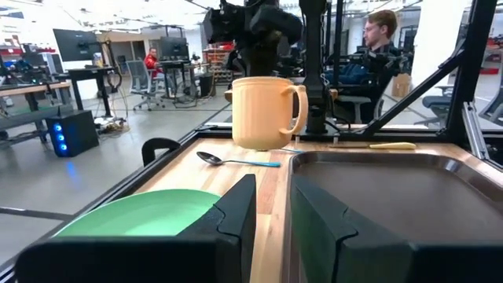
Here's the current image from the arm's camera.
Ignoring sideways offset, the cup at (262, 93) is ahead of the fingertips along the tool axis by 22.0 cm.
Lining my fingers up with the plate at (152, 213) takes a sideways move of 17.2 cm left.
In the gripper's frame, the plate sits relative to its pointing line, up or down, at 18.8 cm down.
